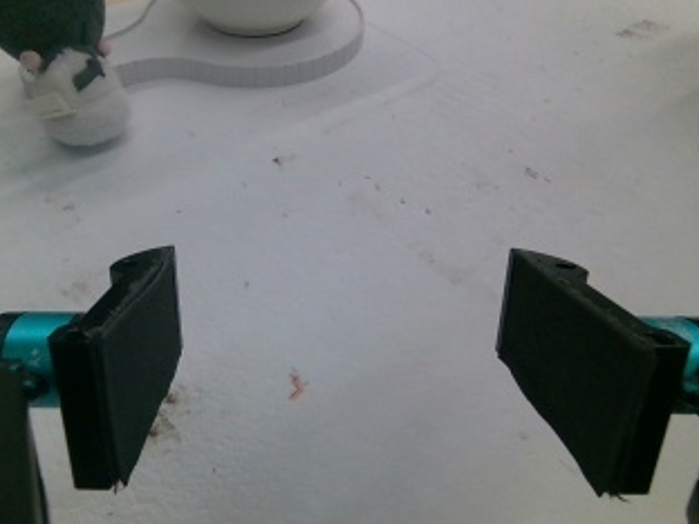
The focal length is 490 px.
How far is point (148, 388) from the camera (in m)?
0.09
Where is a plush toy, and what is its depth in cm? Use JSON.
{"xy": [41, 21], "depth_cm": 23.1}
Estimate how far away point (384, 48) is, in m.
0.37
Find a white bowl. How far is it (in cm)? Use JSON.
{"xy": [252, 12], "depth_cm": 31.3}
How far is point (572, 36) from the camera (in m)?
0.39
